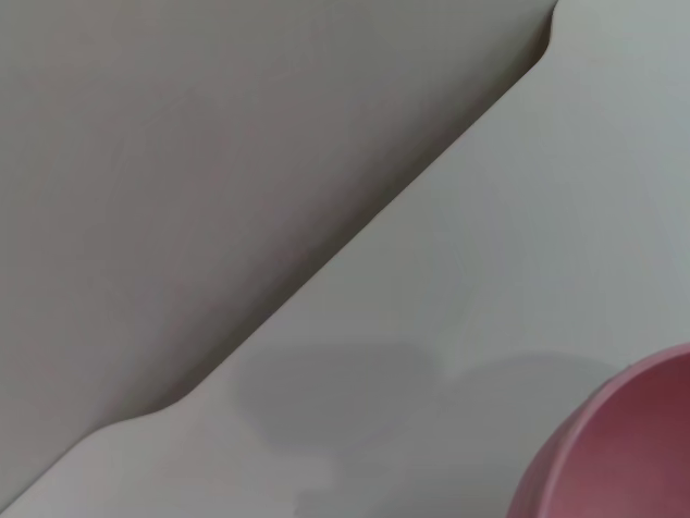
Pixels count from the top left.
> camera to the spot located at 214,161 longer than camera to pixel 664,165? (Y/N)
N.
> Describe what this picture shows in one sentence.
A smooth pink rounded object with a rim sits in the bottom right corner, beside a pale grey panel with a shallow cutout along its diagonal edge and another grey surface beyond it.
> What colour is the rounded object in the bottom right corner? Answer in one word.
Pink
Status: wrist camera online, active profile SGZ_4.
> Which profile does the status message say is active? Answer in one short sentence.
The active profile is SGZ_4.
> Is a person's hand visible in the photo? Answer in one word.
No
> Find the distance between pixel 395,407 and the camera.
About 33.0 cm.
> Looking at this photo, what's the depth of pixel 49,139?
That's 23.7 cm.
